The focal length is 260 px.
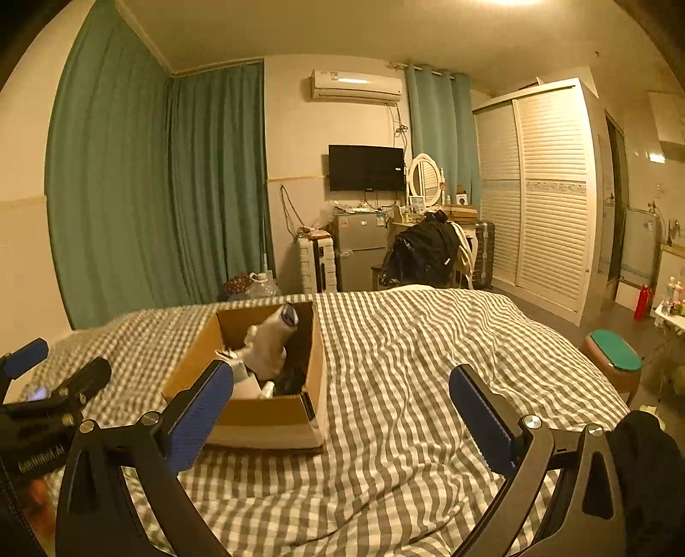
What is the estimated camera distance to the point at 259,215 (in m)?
2.322

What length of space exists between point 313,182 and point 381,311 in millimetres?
1944

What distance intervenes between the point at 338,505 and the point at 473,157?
318.3 centimetres

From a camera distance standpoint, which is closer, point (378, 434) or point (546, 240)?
point (378, 434)

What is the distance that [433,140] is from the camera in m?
2.323

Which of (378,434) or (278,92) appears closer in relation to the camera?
(378,434)

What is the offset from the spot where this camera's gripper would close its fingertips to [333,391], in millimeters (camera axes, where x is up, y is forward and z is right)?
(-123, 256, -14)

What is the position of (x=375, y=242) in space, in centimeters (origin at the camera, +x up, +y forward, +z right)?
(37.7, 216.4, 27.9)

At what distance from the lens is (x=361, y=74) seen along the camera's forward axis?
74.20 inches

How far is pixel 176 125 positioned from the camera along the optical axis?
175.3 centimetres

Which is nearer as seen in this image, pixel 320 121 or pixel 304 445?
pixel 304 445

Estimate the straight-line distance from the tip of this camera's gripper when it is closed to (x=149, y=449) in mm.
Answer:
98

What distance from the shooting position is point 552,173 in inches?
61.56

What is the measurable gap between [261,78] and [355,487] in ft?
9.343

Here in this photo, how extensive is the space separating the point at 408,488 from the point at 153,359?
526 millimetres

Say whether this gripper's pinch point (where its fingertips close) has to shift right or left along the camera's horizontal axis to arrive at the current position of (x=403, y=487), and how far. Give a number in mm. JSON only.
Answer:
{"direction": "right", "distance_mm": 63}

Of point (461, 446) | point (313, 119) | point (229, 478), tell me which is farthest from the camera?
point (313, 119)

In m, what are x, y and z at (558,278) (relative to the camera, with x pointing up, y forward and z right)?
(0.082, 1.719, 1.878)

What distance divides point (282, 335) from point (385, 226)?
6.311 ft

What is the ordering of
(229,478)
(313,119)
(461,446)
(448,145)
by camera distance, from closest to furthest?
(229,478)
(461,446)
(313,119)
(448,145)

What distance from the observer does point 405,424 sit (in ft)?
1.054

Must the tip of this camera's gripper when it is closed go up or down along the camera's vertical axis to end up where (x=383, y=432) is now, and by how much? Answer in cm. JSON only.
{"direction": "down", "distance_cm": 14.1}

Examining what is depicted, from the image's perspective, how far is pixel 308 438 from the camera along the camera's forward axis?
0.258 meters

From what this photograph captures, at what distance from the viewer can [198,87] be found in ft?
5.655

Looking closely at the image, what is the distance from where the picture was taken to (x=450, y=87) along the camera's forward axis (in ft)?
7.013

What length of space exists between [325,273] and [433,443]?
5.995ft

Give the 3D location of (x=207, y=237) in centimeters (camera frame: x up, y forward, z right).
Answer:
(46.9, 221.9, -125.9)
